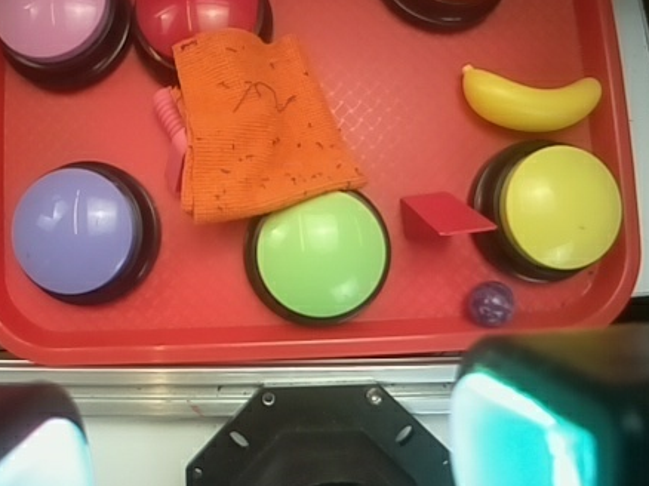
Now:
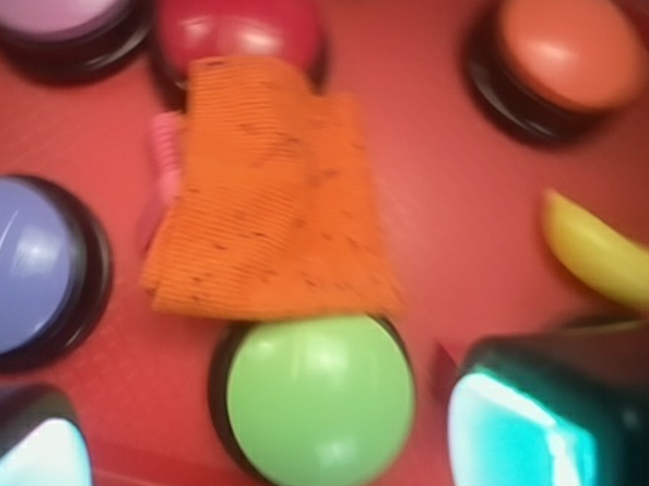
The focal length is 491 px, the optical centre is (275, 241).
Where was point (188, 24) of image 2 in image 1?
[159, 15]
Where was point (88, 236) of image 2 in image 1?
[134, 192]
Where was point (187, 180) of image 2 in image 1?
[192, 132]
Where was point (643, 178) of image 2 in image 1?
[543, 34]
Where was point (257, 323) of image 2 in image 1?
[264, 215]
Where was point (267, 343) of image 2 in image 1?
[276, 227]
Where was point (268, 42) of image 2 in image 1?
[222, 12]
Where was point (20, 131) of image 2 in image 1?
[59, 131]
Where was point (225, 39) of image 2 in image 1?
[190, 19]
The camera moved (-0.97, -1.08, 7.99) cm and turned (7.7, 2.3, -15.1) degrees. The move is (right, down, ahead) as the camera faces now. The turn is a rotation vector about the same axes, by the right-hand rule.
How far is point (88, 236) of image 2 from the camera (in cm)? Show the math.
Match in image 1: (134, 192)
Lens distortion: small
Without the rotation = (134, 192) rotated by (-7.7, -2.3, 15.1) degrees = (123, 220)
Disparity in x = 123 - 88 = 35 px
Pixels from centre = 123 - 275 = -152 px
Depth = (focal length * move right - pixels from centre * move ahead) / disparity = (491 * (-0.97) - (-152) * 7.99) / 35 = (-476.27 - (-1214.48)) / 35 = 738.21 / 35 = 21.1 cm
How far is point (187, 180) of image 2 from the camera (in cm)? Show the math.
Match in image 1: (192, 132)
Lens distortion: small
Without the rotation = (192, 132) rotated by (-7.7, -2.3, 15.1) degrees = (196, 178)
Disparity in x = 196 - 187 = 9 px, too small to triangulate
Depth by eye ≈ 17.9 cm
